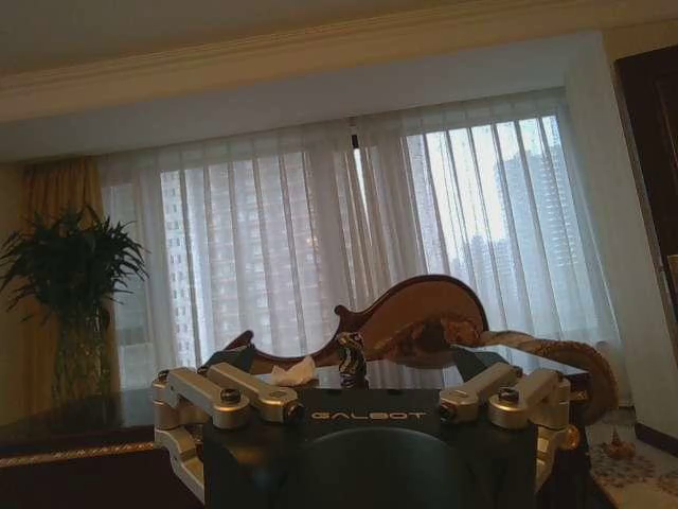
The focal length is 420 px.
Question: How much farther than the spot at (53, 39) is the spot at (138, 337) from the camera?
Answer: Around 0.99 meters.

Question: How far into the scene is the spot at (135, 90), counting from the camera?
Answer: Around 2.19 meters.

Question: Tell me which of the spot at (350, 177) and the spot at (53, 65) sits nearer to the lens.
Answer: The spot at (53, 65).

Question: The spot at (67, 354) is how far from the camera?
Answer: Around 2.20 meters.

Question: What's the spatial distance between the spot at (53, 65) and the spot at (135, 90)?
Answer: Around 0.43 meters.

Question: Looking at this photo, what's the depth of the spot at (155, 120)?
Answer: Around 2.46 meters.

